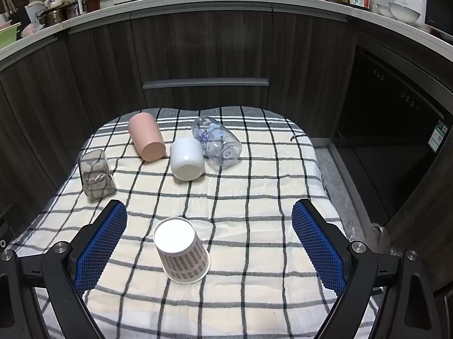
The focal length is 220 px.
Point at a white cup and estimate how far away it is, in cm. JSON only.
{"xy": [187, 154], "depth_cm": 40.5}
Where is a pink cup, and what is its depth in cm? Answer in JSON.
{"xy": [145, 135], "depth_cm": 46.2}
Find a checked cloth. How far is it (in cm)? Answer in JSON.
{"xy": [261, 301], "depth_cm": 23.7}
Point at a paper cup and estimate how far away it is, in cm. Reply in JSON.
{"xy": [185, 258], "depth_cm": 23.0}
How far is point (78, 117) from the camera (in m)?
1.019
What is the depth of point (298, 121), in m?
1.069
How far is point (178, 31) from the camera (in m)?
0.823
